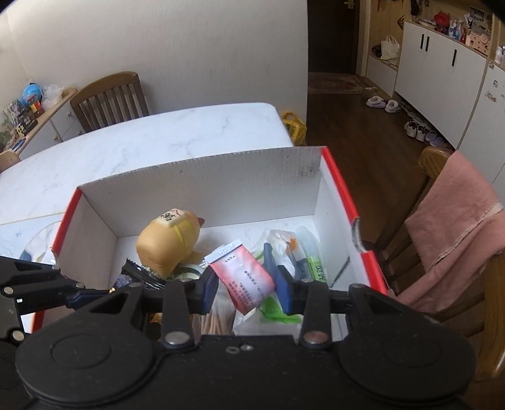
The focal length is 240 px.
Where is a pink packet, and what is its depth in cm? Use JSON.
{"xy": [248, 282], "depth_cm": 13.0}
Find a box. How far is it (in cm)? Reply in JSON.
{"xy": [242, 194], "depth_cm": 26.1}
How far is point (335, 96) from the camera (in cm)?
212.5
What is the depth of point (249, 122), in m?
0.457
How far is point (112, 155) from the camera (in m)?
0.449
